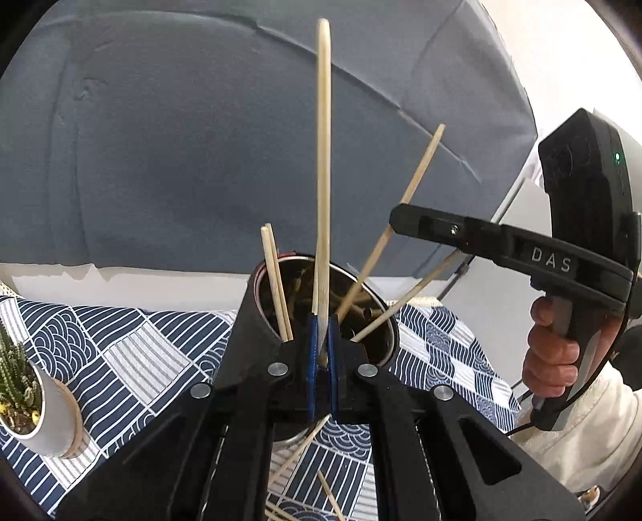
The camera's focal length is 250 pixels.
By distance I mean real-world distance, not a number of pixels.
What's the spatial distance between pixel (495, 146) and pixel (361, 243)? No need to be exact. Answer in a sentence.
Taking depth into account, pixel (495, 146) and pixel (361, 243) are 403 millimetres apart.
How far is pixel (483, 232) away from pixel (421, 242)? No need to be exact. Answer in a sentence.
The real-world distance between pixel (483, 232) and pixel (421, 242) is approximately 454 millimetres.
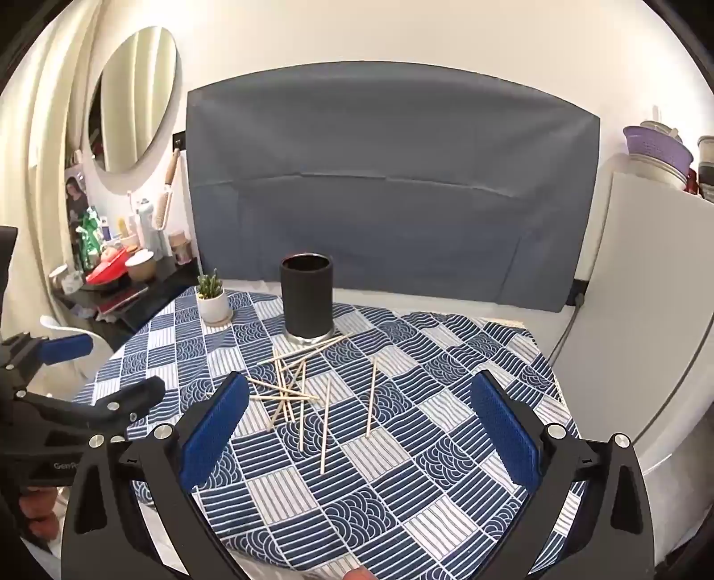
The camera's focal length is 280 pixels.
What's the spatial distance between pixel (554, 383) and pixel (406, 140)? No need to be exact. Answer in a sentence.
Taking depth into account, pixel (554, 383) and pixel (406, 140) are 627 millimetres apart.
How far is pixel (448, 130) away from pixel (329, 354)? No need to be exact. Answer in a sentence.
The real-world distance between pixel (448, 130) and pixel (329, 354) is approximately 565 millimetres.
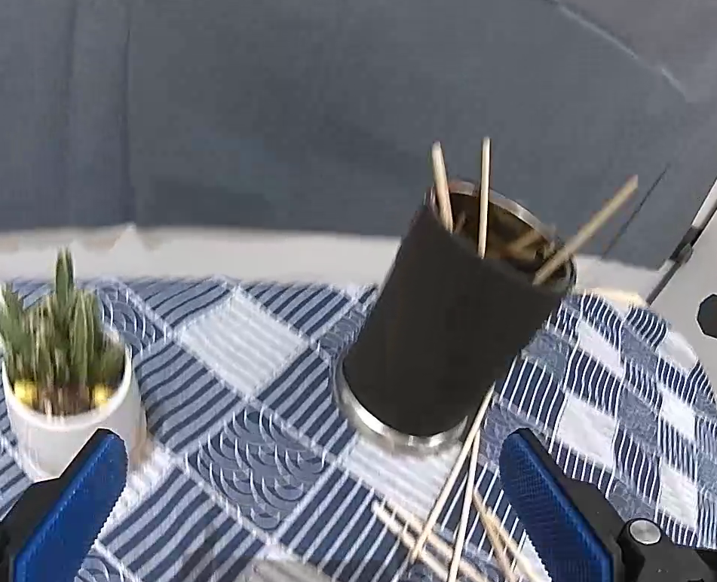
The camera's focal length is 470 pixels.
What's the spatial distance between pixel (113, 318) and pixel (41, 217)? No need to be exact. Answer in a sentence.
Taking depth into account, pixel (113, 318) and pixel (41, 217) are 133 millimetres apart.
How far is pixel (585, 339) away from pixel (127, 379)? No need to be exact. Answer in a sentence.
The real-world distance between pixel (585, 339) and pixel (127, 379) is approximately 481 millimetres.
